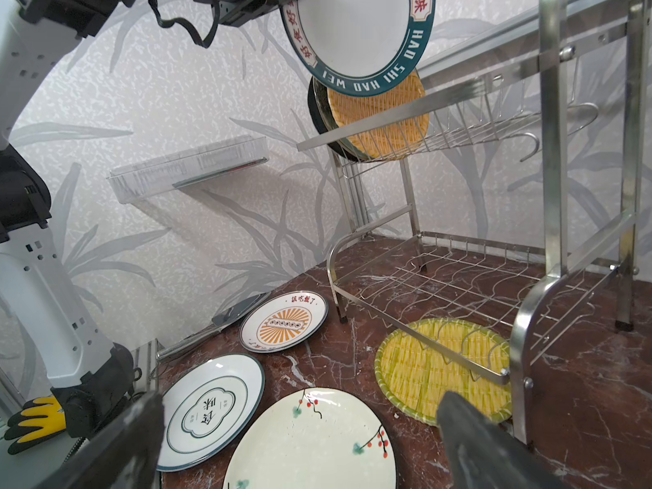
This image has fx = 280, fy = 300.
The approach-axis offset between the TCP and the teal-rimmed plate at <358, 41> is 37.1 cm.
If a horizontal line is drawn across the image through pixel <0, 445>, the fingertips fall above it.
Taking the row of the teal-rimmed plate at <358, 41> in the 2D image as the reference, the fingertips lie below it.
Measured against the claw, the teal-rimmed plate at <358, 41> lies right.
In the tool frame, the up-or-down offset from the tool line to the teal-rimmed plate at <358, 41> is 15.0 cm up.
